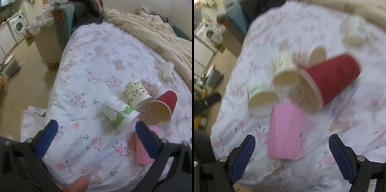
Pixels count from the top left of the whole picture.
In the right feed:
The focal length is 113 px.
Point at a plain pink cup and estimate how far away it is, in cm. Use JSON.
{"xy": [284, 131], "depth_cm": 18.9}
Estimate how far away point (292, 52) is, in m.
0.267
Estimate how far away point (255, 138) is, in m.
0.255
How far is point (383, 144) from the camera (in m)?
0.153
